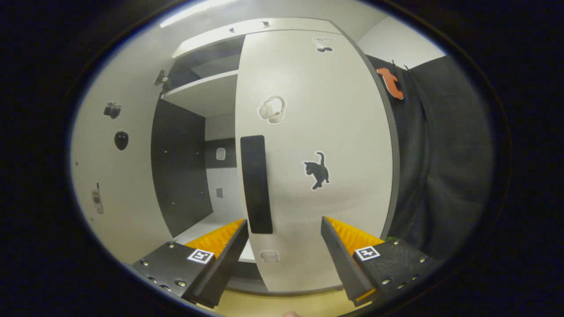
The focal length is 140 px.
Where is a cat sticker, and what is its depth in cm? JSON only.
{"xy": [316, 168], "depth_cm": 19.6}
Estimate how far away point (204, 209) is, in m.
0.416
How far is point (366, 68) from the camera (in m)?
0.183
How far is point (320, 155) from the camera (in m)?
0.195
